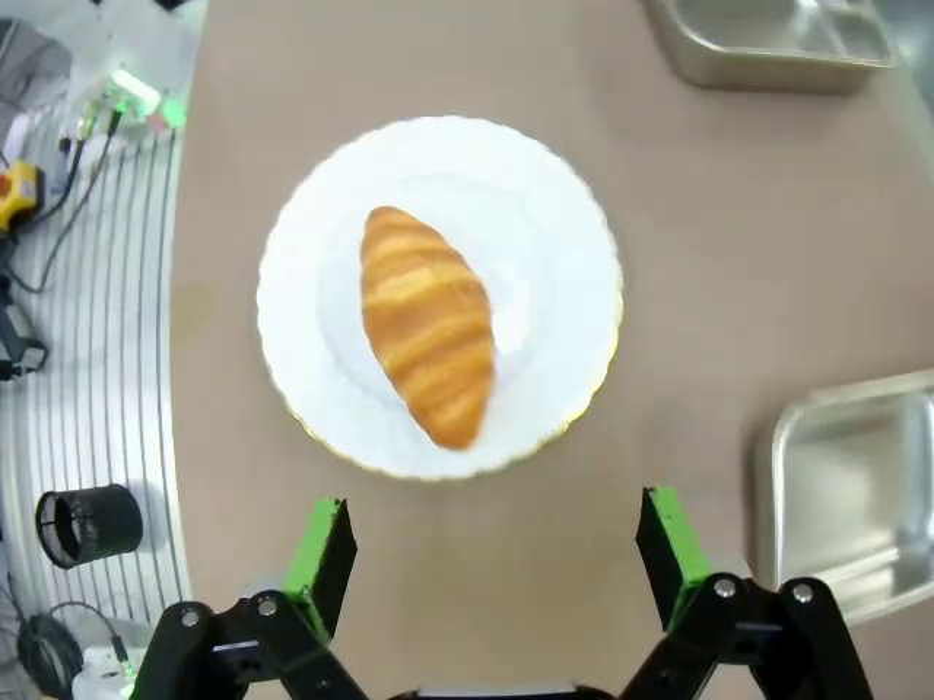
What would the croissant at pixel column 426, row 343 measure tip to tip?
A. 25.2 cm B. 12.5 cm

B

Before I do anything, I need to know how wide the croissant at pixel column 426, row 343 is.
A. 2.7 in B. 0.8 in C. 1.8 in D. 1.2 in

A

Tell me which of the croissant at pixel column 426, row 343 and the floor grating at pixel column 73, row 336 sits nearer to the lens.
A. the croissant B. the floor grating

A

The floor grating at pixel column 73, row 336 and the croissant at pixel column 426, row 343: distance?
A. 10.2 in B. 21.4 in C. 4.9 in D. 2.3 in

B

